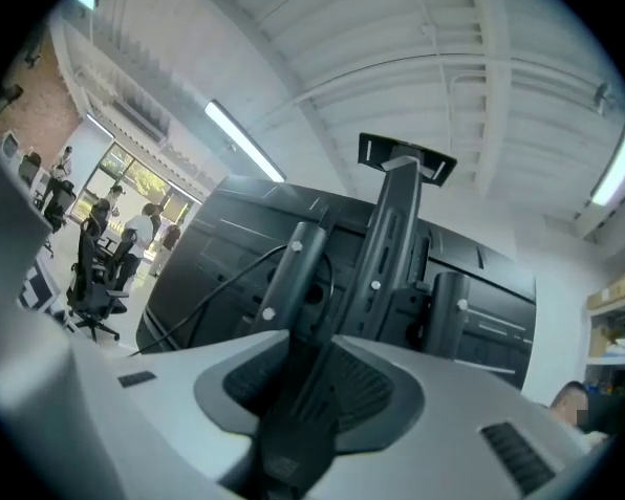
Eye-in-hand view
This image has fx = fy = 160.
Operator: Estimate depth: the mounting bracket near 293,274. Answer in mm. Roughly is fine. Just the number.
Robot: 196
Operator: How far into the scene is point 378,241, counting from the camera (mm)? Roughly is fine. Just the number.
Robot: 241
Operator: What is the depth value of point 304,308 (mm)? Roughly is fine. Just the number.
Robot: 227
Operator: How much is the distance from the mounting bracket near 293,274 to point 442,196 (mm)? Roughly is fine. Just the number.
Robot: 1886
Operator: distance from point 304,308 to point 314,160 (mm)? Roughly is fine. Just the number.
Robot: 1823
